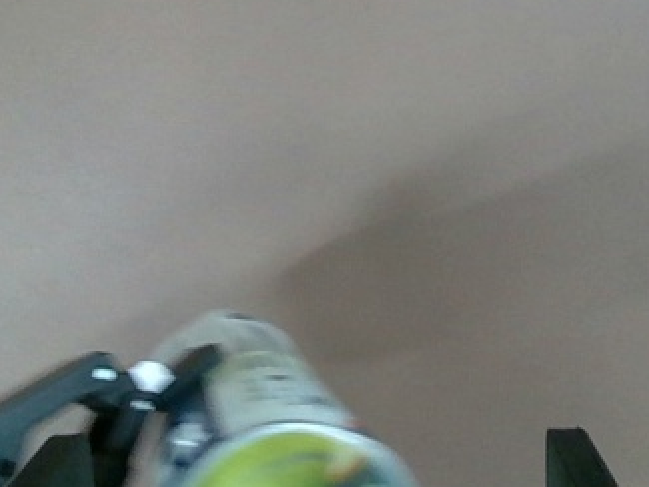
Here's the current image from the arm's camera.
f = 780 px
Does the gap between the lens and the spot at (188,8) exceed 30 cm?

yes

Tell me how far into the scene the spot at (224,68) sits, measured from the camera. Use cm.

43.3 cm

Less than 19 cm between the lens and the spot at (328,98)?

no

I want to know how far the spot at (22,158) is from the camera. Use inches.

18.5 in

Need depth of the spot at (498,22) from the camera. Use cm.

39.6 cm

